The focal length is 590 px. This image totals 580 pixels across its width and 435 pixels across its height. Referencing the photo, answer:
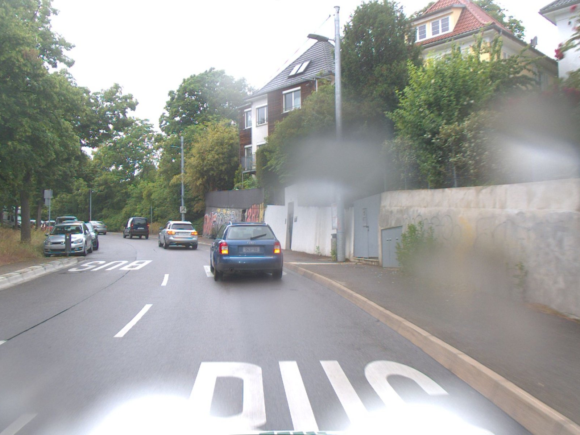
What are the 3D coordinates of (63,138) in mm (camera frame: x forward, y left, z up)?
(23822, 9291, 3087)

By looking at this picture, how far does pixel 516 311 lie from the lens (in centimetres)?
865

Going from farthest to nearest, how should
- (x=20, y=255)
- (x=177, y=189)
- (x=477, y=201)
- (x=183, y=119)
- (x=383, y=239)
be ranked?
(x=183, y=119)
(x=177, y=189)
(x=20, y=255)
(x=383, y=239)
(x=477, y=201)

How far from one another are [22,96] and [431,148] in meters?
15.0

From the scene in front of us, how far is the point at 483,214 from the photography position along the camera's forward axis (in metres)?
11.2

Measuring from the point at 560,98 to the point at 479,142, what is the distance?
3686mm

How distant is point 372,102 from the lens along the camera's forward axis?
20508 millimetres

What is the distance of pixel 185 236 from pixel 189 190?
23.7m

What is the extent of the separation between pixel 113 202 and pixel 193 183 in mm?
34100

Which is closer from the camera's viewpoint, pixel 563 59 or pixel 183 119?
pixel 563 59

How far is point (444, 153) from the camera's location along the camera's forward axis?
13.2m

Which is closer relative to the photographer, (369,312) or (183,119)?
(369,312)

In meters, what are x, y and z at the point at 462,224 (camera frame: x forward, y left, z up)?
(12.04, -3.53, -0.14)

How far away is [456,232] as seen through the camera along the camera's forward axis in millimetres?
12373

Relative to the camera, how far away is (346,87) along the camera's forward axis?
72.4 feet

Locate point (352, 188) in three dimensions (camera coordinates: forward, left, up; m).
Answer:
(20.43, -2.19, 0.95)

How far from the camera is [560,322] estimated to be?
795cm

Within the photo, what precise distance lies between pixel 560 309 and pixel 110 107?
25722mm

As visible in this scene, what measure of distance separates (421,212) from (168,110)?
187 feet

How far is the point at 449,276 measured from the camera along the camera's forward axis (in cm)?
1186

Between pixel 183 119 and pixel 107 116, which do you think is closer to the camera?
pixel 107 116

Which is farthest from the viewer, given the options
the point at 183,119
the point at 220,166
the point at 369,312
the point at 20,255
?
the point at 183,119

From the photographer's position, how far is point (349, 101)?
21.7 metres
